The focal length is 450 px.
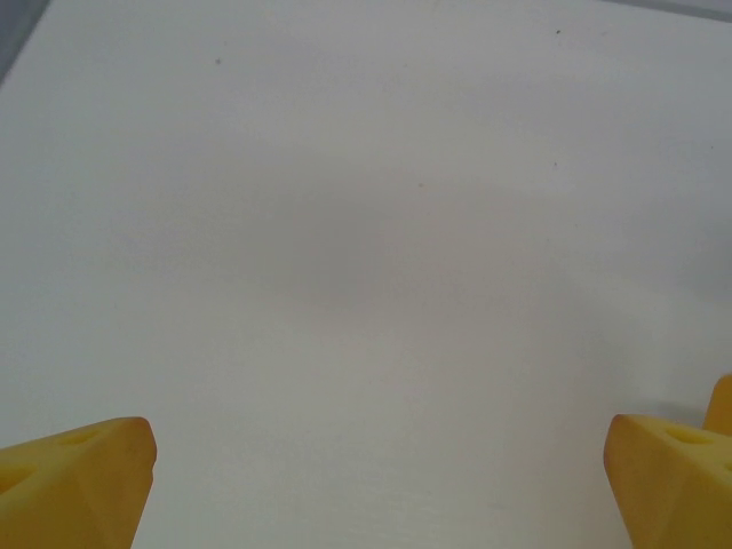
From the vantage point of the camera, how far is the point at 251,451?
0.257 meters

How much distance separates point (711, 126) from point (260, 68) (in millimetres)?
378

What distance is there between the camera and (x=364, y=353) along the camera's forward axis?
284 millimetres

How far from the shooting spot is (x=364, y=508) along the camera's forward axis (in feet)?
0.817

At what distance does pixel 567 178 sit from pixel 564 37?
146 mm

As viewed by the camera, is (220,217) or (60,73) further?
(60,73)

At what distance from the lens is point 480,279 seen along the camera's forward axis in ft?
1.014

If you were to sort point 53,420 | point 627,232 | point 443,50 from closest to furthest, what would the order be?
point 53,420
point 627,232
point 443,50

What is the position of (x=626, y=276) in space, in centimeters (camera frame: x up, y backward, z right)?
(-0.1, -31.8, 18.9)

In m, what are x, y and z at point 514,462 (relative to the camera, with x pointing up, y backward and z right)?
(-0.112, -0.266, 0.090)

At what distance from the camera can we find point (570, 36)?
0.395 meters

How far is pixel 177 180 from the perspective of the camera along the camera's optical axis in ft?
1.040

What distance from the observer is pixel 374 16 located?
1.267 feet

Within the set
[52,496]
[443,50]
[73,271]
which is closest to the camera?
[52,496]

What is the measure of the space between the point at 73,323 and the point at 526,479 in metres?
0.290

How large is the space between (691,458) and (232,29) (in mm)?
413

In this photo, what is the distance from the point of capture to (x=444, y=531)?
9.73 inches

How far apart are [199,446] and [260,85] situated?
0.266 metres

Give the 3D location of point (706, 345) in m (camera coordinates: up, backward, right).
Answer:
(-0.049, -0.303, 0.235)

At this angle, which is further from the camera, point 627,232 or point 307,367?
point 627,232

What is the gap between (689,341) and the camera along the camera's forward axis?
30.4 cm

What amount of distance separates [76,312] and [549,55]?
0.416m
